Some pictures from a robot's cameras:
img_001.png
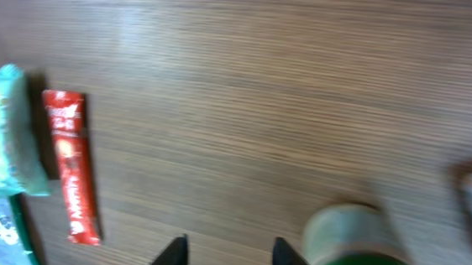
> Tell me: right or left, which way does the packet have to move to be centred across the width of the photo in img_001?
Right
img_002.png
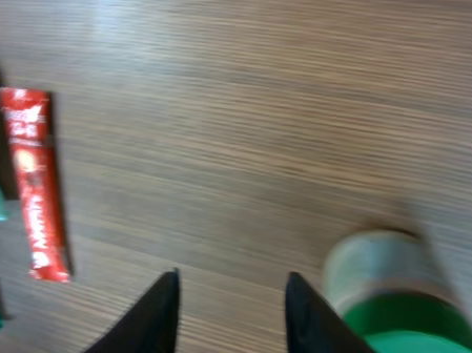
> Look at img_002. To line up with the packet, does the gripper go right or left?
Left
